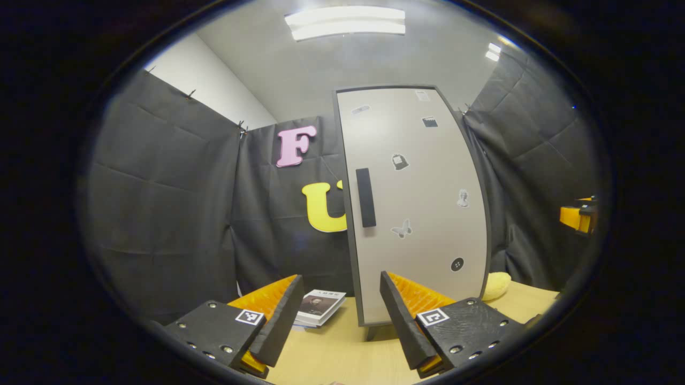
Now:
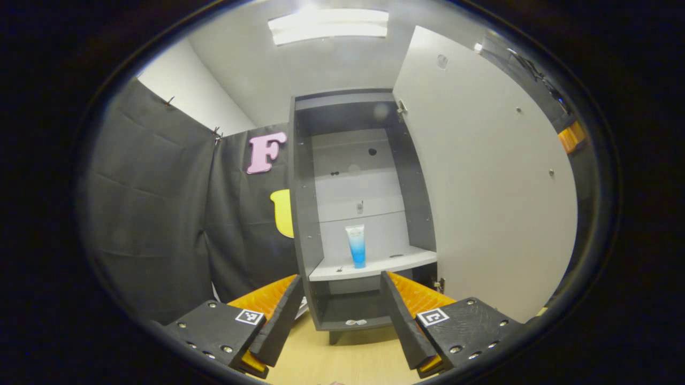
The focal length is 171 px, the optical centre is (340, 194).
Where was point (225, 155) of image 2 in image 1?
[251, 148]
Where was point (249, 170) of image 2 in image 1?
[279, 163]
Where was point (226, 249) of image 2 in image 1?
[254, 244]
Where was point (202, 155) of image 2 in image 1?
[227, 148]
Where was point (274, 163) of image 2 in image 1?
[305, 156]
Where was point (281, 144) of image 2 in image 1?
[311, 137]
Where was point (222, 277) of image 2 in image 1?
[248, 274]
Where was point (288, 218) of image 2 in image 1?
[323, 212]
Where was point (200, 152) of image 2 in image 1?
[225, 145]
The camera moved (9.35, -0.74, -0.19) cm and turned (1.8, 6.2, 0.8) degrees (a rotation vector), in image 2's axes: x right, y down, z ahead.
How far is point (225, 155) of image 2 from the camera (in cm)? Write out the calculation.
In image 1: (251, 148)
Lens distortion: too large to triangulate
Depth ≈ 107.9 cm
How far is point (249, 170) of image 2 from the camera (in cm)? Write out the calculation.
In image 1: (279, 163)
Lens distortion: too large to triangulate
Depth ≈ 104.9 cm
